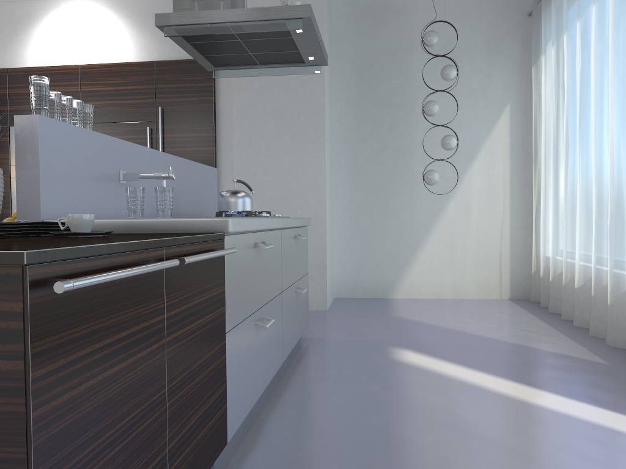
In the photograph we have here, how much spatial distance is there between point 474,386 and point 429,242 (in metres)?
3.27

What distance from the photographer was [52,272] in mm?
927

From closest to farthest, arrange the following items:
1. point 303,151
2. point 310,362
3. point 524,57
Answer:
point 310,362
point 303,151
point 524,57

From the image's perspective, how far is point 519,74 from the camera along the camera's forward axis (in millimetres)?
5860

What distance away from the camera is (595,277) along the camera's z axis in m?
3.98

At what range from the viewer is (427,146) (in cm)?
601

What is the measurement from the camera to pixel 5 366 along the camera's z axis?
0.87 metres

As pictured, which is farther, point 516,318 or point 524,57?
point 524,57

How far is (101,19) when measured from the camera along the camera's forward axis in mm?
5536

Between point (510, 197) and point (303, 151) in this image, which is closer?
point (303, 151)

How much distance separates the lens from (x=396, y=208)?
19.9ft

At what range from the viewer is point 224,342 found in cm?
192

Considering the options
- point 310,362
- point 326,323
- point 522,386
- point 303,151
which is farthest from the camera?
point 303,151

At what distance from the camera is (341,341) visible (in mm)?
3973

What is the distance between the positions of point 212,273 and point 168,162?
1633mm

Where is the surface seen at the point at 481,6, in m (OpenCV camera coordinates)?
(1.83, -2.48, 5.89)

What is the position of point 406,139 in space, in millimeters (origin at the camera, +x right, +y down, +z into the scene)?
(1044, -1057, 6031)

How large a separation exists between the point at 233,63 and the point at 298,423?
8.71 feet

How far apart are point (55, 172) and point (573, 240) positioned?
4030 millimetres

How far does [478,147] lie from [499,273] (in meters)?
1.41

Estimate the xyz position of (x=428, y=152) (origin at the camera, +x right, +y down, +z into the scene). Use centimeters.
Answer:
(128, -90, 601)

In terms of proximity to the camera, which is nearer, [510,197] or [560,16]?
[560,16]

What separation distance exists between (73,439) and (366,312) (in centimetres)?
434
